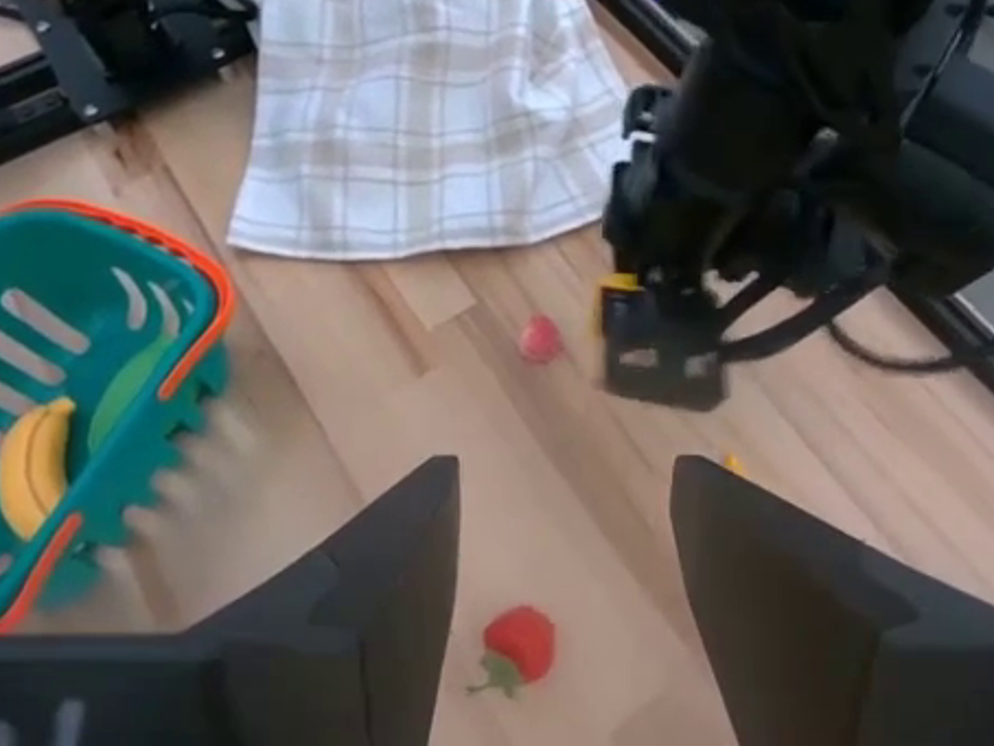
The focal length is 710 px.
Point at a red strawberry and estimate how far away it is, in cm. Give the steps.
Pixel: (517, 661)
Opposite edges: (506, 693), (529, 606)
Size in the image = sqrt((529 - 506)**2 + (693 - 606)**2) = 90 px
Physical size ~ 4.8 cm
Depth = focal length * physical size / size in the image = 710 * 4.8 / 90 = 37.9 cm
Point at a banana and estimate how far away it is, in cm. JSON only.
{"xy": [29, 469], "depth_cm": 41.3}
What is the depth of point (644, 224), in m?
0.305
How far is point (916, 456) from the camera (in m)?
0.462
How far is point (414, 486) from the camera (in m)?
0.092
